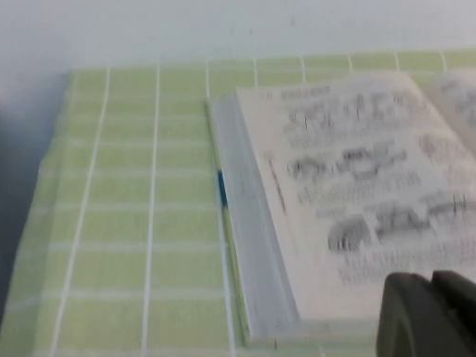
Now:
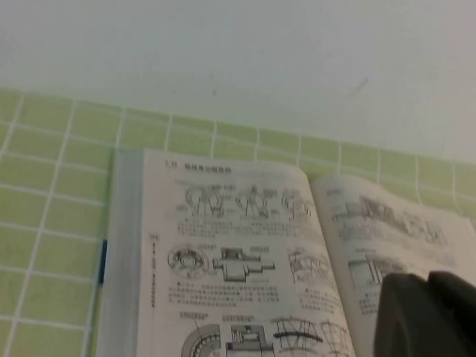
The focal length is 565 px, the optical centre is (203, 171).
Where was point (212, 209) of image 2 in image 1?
[321, 122]
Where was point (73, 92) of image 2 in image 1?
[155, 59]
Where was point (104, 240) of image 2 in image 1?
[218, 171]
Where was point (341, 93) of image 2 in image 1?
out of view
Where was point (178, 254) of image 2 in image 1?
[298, 165]
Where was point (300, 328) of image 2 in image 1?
[455, 199]
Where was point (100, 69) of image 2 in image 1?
[176, 26]
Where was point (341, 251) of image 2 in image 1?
[475, 135]
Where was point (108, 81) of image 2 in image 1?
[185, 37]
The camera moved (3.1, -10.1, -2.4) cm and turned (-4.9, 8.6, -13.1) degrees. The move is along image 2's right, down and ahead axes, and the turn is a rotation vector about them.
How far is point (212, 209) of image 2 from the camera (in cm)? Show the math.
In image 1: (321, 122)
Lens distortion: small
Corrected for the turn = (321, 122) rotated by (4.9, -8.6, 13.1) degrees = (249, 93)
Parallax in y = 93 - 209 = -116 px
Pixels from centre = 93 - 171 = -78 px
Depth = (focal length × move down - pixels from centre × move ahead) / parallax = (565 × (-10.1) - (-78) × (-2.4)) / (-116) = (-5706.5 - 187.2) / (-116) = -5893.7 / (-116) = 50.8 cm
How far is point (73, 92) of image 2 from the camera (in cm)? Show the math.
In image 1: (155, 59)
Lens distortion: small
Corrected for the turn = (155, 59) rotated by (4.9, -8.6, 13.1) degrees = (100, -13)
Parallax in y = -13 - 92 = -105 px
Pixels from centre = -13 - 171 = -184 px
Depth = (focal length × move down - pixels from centre × move ahead) / parallax = (565 × (-10.1) - (-184) × (-2.4)) / (-105) = (-5706.5 - 441.6) / (-105) = -6148.1 / (-105) = 58.6 cm
